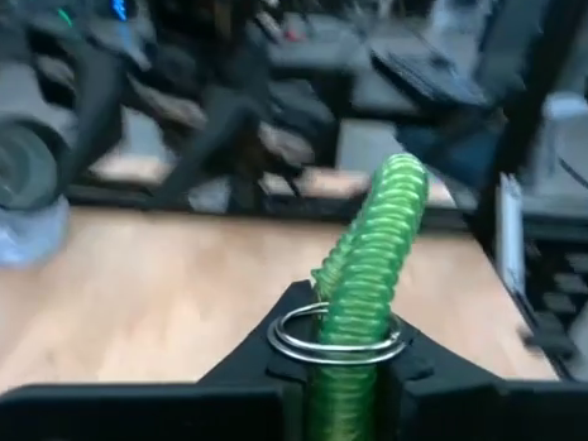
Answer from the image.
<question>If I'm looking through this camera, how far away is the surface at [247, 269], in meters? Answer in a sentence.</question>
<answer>The depth of the surface at [247, 269] is 0.529 m.</answer>
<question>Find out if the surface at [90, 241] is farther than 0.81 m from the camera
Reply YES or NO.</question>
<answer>NO</answer>
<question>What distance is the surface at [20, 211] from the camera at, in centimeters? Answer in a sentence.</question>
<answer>The depth of the surface at [20, 211] is 43.7 cm.</answer>
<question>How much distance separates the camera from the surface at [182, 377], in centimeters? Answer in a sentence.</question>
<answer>Along the camera's viewing axis, the surface at [182, 377] is 39.1 cm out.</answer>
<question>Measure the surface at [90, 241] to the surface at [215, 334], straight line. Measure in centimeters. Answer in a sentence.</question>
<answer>The distance of the surface at [90, 241] from the surface at [215, 334] is about 23.5 cm.</answer>
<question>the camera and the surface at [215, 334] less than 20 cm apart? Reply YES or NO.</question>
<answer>NO</answer>
